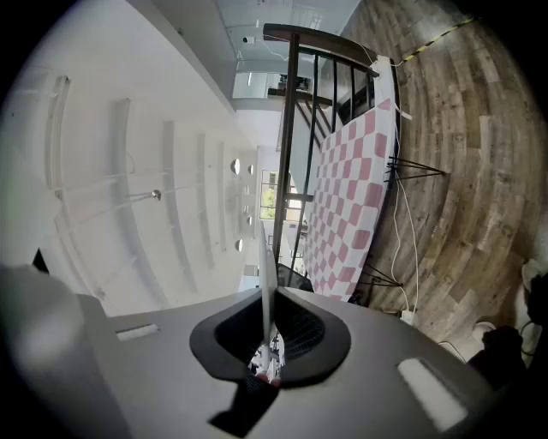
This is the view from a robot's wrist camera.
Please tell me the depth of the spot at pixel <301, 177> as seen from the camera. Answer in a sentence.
Its depth is about 2367 millimeters.
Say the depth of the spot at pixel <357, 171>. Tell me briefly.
Around 449 millimeters.
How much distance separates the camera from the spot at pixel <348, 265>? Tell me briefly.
503 millimeters, roughly.
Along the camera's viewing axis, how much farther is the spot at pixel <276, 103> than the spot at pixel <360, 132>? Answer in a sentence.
It's 2248 millimeters farther away.
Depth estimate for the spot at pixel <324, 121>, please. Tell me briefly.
Somewhere near 2041 millimeters.
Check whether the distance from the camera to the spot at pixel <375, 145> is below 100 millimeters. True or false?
False.
